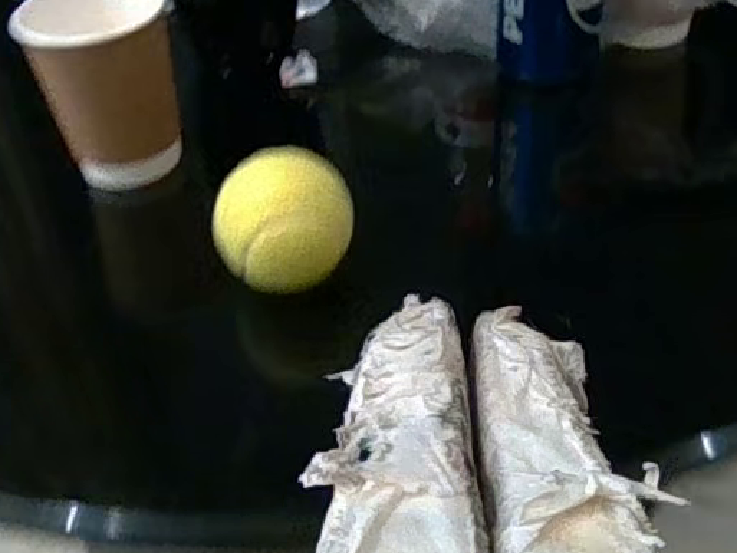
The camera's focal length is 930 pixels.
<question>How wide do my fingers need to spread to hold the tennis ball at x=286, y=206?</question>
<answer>Looks like 6.3 centimetres.</answer>
